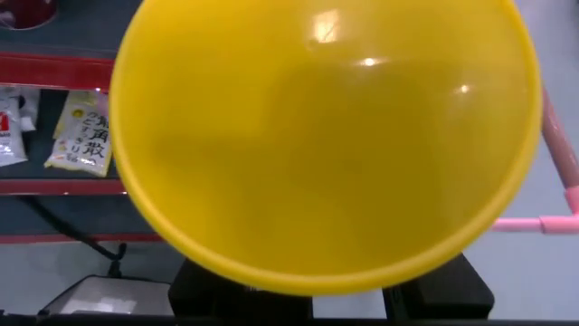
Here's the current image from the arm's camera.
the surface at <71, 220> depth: 102 cm
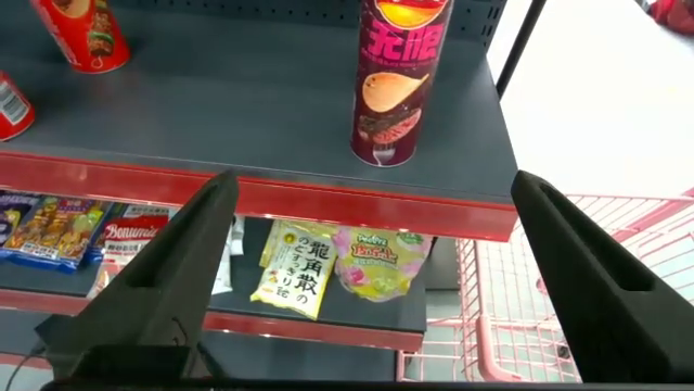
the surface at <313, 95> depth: 41 cm
